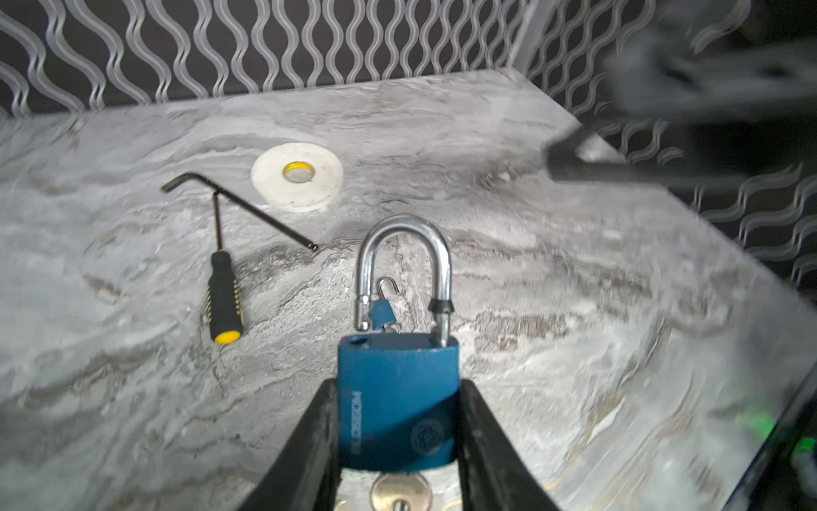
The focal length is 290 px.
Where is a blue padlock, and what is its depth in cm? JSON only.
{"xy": [398, 371], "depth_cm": 8.2}
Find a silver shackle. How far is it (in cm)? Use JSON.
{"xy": [404, 222], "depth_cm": 8.9}
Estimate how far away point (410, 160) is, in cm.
45.9
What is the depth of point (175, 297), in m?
0.281
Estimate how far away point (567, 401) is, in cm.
28.5
